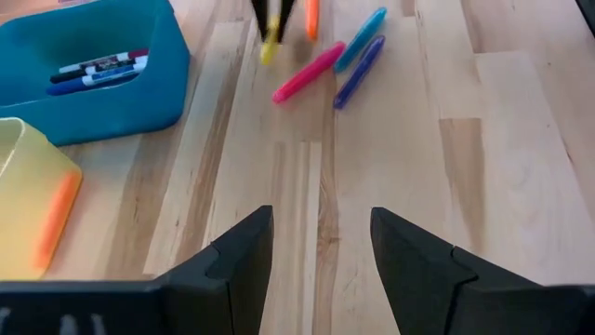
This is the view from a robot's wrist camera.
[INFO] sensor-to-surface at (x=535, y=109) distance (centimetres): 23.4
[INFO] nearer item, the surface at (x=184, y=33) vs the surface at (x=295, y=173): surface at (x=295, y=173)
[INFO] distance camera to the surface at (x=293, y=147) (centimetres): 25.7
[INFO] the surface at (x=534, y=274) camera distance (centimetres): 18.4
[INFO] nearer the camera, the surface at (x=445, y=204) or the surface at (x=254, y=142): surface at (x=445, y=204)
